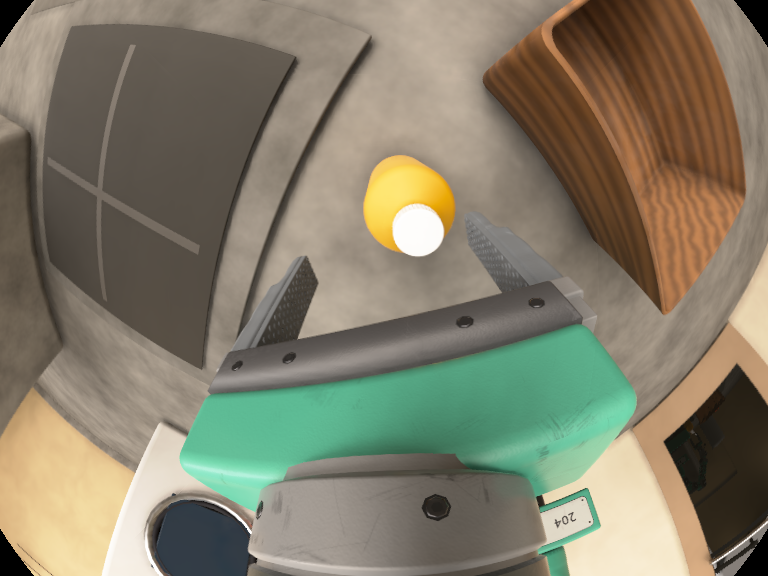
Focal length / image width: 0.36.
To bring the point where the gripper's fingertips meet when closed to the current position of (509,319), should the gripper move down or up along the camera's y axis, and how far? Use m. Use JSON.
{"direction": "down", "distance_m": 0.034}

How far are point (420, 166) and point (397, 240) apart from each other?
0.278 ft

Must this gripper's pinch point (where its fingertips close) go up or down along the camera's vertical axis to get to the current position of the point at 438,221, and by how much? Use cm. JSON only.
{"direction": "up", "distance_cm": 2.2}

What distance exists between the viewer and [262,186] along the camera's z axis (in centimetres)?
36.4

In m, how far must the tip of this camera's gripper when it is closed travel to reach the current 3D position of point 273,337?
0.097

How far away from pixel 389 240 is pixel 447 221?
5.7cm

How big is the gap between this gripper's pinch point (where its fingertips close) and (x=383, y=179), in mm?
85

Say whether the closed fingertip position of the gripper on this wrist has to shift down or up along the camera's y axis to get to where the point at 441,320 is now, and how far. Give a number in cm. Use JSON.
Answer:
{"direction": "down", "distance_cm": 3.5}

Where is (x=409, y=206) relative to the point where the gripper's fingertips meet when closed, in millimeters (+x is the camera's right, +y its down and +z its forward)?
(17, -35, 16)

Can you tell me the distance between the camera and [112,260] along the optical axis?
0.403 metres

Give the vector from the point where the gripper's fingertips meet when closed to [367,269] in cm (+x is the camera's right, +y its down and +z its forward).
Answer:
(-3.0, -0.5, 27.5)

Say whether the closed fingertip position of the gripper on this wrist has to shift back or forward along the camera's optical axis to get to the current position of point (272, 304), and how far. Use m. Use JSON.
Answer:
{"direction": "back", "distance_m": 0.051}

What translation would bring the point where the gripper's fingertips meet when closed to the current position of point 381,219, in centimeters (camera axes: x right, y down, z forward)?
(-0.5, -3.4, 5.3)

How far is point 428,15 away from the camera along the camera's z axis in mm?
246

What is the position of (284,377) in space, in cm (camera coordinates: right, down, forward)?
(-2.7, 2.4, 6.8)

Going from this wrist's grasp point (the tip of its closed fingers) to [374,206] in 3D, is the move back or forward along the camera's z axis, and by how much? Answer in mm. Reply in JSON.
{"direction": "forward", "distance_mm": 54}

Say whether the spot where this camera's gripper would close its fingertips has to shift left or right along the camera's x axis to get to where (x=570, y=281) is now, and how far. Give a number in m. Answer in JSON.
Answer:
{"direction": "right", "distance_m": 0.063}

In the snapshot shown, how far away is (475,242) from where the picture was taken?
0.522 ft

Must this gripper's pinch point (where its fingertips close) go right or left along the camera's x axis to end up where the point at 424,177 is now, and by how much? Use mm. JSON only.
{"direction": "right", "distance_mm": 33}

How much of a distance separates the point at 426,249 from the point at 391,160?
15.8cm
